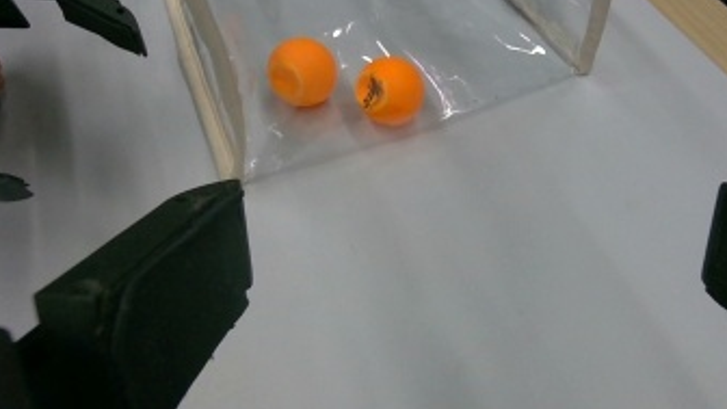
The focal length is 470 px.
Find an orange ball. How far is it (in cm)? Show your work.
Pixel: (301, 59)
Edges: (301, 37), (301, 107)
Size in pixels = 107 - 37 = 70 px
Physical size ~ 4.0 cm
Distance = focal length * physical size / size in pixels = 470 * 4.0 / 70 = 26.9 cm
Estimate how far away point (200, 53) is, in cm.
29.8
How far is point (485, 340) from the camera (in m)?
0.224
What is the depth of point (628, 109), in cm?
31.4
